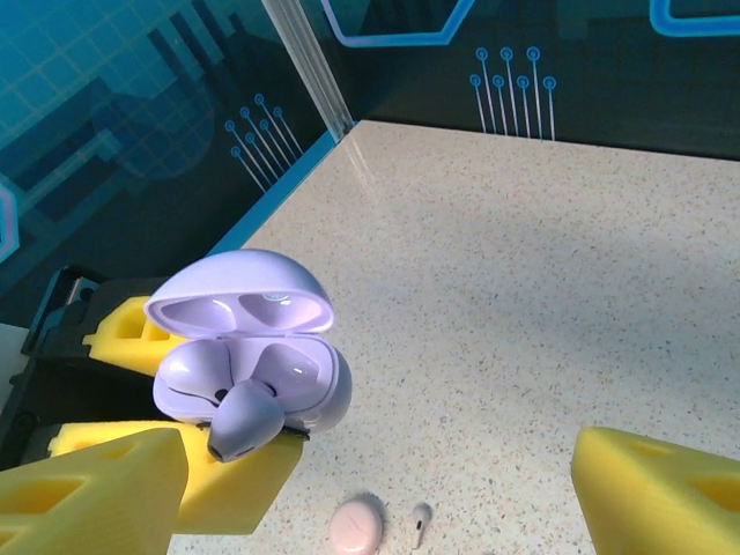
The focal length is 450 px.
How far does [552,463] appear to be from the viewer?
388mm

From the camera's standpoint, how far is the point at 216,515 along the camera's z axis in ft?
0.37

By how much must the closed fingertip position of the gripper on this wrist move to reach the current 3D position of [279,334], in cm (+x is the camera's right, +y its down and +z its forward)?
(-2.4, -2.2, 2.0)

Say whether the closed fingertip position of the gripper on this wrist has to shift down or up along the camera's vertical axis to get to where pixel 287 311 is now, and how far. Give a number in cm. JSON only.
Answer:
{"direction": "up", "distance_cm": 2.7}

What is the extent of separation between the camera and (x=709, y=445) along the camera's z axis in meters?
0.35

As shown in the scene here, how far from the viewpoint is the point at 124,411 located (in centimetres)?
15.7

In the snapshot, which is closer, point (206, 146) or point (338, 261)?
point (338, 261)

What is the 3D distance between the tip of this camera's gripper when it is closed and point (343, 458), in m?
0.40

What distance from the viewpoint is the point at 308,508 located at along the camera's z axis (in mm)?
441

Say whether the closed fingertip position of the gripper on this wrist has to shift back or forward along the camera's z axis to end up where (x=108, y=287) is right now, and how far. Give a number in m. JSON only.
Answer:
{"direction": "forward", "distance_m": 0.052}

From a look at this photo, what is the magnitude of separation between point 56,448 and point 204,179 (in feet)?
2.30

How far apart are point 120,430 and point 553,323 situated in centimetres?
43.5

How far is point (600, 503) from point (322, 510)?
40.5 cm

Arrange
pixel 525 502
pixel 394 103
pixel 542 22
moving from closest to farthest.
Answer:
pixel 525 502 → pixel 542 22 → pixel 394 103

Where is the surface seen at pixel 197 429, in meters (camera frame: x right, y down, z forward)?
(-0.043, 0.036, 0.110)

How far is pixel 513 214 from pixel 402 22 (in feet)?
1.07

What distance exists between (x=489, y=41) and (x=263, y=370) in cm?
61.5

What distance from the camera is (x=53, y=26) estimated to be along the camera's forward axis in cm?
55.4

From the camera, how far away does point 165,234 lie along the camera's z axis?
0.73 meters

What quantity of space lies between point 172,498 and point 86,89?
26.81 inches

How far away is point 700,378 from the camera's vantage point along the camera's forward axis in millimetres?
386

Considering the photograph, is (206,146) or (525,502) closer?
(525,502)

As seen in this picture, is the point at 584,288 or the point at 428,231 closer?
the point at 584,288

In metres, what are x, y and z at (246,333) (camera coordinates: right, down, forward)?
(-0.032, 0.013, 0.115)

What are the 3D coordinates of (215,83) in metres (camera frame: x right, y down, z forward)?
(-0.249, -0.317, 0.718)

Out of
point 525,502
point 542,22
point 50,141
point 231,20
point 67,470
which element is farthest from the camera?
point 231,20

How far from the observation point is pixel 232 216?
81.6 cm
